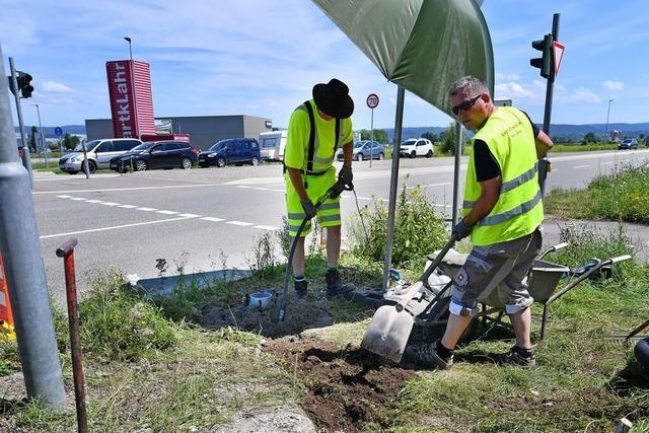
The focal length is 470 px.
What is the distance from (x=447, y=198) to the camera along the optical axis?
1338cm

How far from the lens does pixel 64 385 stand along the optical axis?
9.29 feet

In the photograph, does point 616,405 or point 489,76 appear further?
point 489,76

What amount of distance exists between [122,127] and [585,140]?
6303 centimetres

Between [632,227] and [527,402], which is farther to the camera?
[632,227]

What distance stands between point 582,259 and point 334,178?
119 inches

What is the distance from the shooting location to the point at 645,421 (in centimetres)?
244

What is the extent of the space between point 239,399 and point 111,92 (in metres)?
29.5

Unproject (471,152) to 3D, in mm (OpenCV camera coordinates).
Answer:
(877, -382, 2838)

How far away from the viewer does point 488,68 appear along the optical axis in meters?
4.13

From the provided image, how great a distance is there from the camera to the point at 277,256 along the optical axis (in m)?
6.47

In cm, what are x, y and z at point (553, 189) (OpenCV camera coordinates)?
(660, -79, 1368)

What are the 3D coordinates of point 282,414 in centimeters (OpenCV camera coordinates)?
(-23, 110, 264)

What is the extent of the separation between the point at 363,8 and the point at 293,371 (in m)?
2.61

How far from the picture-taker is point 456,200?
531 centimetres

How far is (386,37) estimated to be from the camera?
3494 mm

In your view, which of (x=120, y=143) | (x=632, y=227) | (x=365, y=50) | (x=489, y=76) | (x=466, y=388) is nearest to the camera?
(x=466, y=388)

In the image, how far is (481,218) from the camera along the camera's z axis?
116 inches

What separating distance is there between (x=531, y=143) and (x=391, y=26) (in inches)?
52.8

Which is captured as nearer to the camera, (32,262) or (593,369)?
(32,262)

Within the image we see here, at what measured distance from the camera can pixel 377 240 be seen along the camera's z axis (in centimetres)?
572

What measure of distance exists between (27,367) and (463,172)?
1707cm

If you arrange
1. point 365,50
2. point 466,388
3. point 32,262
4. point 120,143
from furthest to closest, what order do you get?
point 120,143, point 365,50, point 466,388, point 32,262
